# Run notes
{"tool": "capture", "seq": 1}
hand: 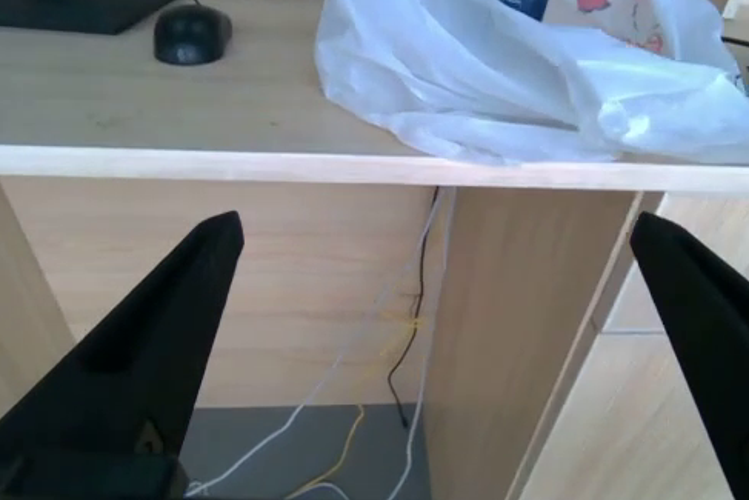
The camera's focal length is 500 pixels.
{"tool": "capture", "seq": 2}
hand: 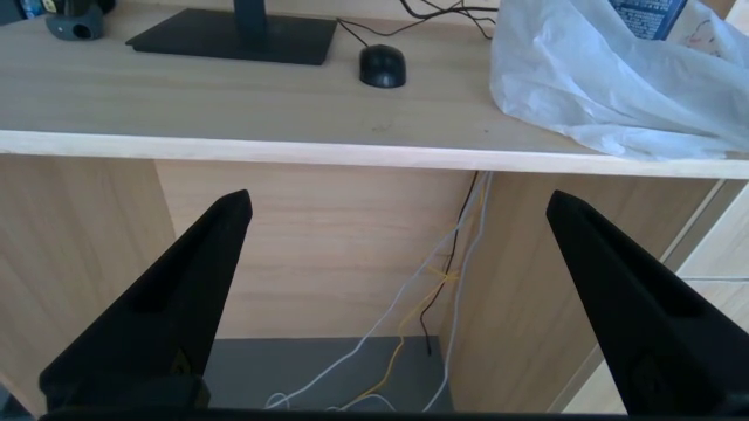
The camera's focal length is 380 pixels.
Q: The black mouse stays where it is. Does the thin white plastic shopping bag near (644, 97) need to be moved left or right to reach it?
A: left
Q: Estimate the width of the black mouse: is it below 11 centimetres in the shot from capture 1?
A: yes
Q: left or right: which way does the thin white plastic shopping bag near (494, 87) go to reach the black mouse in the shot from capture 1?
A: left
